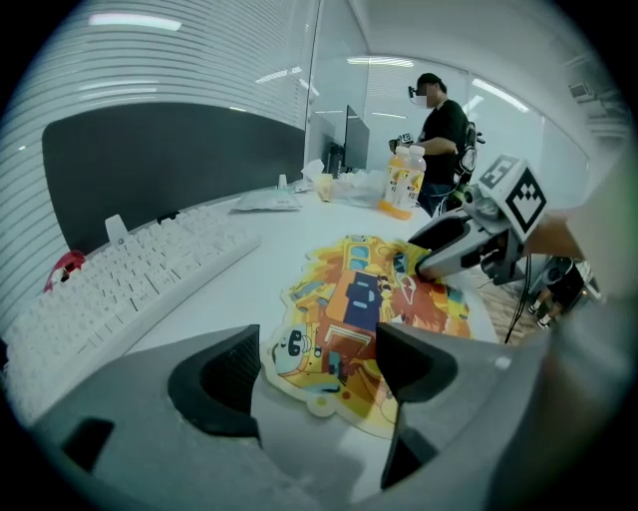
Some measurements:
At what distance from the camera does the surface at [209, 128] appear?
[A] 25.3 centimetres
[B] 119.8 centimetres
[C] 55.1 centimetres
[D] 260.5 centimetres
A

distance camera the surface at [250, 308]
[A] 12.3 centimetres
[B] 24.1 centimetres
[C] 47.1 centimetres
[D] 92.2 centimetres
A

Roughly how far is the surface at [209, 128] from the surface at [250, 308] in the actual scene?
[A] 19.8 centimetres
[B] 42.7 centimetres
B

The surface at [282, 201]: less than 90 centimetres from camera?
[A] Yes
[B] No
A

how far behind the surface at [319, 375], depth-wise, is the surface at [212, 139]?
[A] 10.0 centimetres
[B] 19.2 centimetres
B

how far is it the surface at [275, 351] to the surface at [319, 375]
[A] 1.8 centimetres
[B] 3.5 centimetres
B

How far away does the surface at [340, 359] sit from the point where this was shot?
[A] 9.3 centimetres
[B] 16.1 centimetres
A

